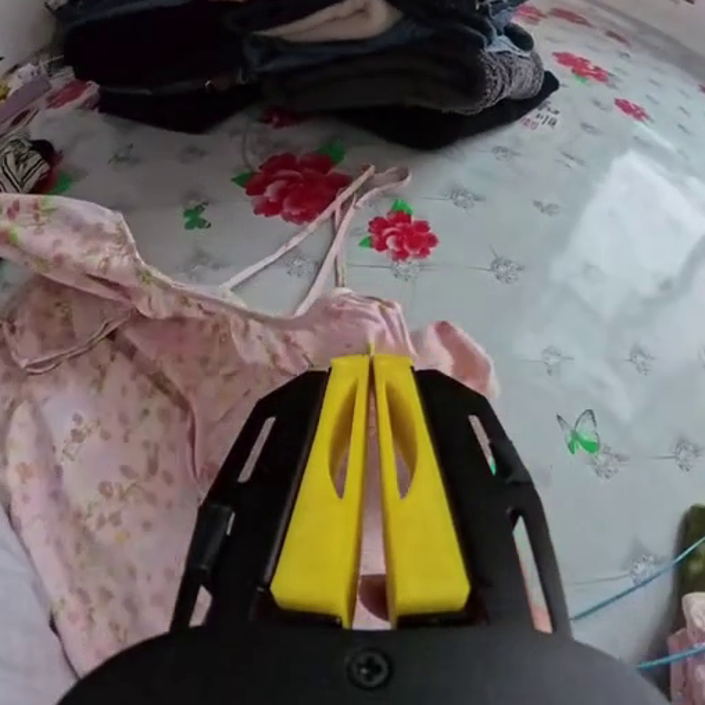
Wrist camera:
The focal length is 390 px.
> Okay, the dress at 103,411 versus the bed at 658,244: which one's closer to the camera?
the dress
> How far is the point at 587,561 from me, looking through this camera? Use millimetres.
287 millimetres from the camera.
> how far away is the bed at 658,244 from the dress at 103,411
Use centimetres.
About 72.8 centimetres apart.
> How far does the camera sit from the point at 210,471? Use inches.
12.4 inches, roughly.
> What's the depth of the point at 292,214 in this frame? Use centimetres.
The point at 292,214 sits about 45.9 centimetres away.
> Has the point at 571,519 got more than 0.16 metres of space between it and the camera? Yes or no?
Yes.
